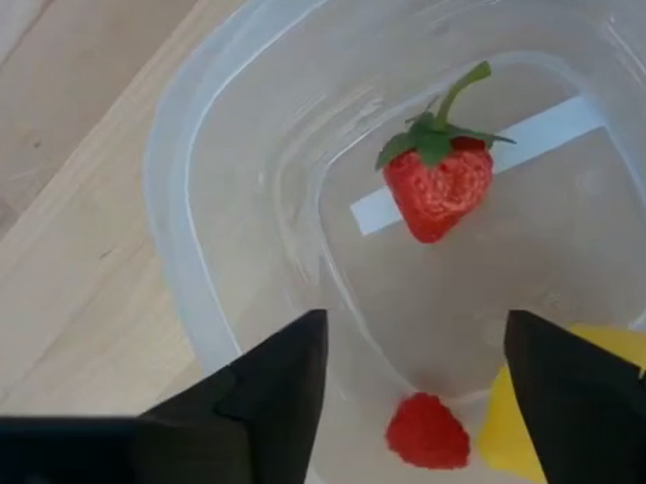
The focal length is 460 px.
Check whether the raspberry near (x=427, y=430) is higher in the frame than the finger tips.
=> No.
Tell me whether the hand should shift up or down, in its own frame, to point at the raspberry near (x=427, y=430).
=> The gripper should go down.
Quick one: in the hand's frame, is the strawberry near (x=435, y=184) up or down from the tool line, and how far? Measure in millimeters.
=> Shift 29 mm up.
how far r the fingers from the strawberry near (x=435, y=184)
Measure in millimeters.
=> Roughly 44 mm.
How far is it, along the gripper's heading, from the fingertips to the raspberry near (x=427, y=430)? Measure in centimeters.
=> The raspberry near (x=427, y=430): 3.1 cm.
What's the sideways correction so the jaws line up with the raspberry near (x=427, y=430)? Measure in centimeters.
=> From here, 1.2 cm to the right.
